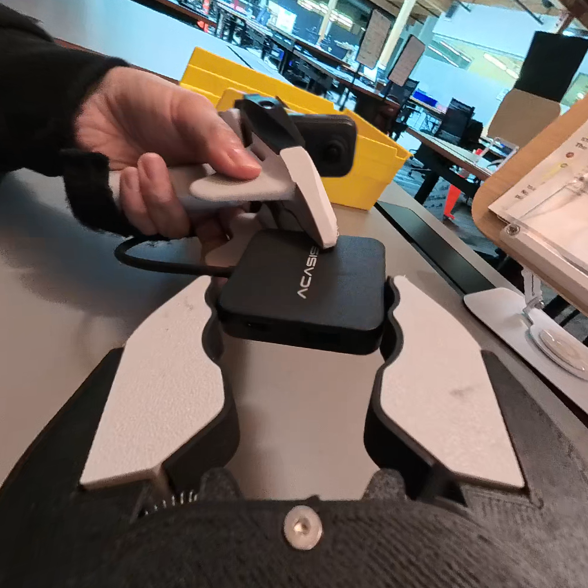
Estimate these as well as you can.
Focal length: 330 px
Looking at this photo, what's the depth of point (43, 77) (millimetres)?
The depth is 185 millimetres.

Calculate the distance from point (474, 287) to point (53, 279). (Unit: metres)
Looks like 0.478 metres.

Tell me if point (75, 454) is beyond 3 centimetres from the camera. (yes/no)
Yes

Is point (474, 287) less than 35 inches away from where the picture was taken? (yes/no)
Yes

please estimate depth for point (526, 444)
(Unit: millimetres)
The depth is 64 millimetres.

